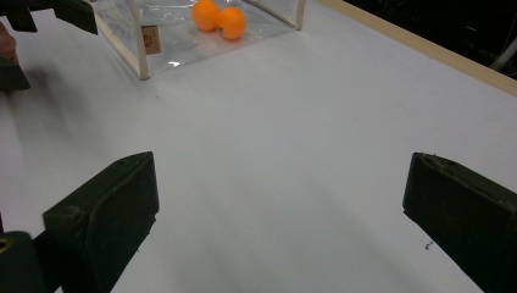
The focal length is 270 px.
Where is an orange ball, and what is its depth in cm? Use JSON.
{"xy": [231, 21], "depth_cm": 35.0}
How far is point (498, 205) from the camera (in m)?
0.062
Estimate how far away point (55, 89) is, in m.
0.284
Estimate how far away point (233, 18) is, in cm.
35.0
